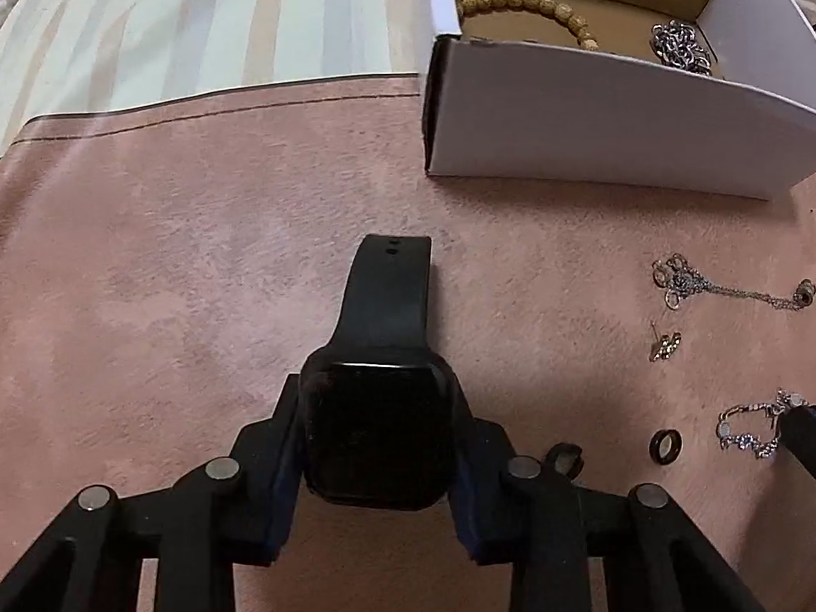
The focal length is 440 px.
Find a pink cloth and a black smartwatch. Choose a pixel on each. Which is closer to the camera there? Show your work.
Pink cloth: at (153, 287), depth ≈ 14.7 cm
Black smartwatch: at (377, 429), depth ≈ 8.9 cm
Comparison: 8.9 < 14.7
Closer: black smartwatch
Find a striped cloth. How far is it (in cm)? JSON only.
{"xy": [224, 17], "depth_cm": 18.0}
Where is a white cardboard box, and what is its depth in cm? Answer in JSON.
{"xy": [615, 130], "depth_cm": 11.4}
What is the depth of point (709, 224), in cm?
14.4
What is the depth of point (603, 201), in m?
0.148
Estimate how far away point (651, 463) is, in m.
0.123
